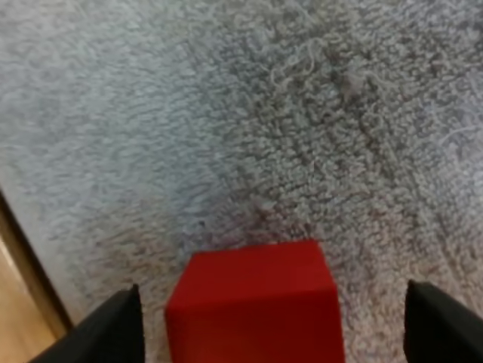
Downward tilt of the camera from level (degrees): 82
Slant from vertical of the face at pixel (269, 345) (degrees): 87
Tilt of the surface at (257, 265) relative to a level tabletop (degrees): 88
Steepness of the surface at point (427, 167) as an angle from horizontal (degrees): 0
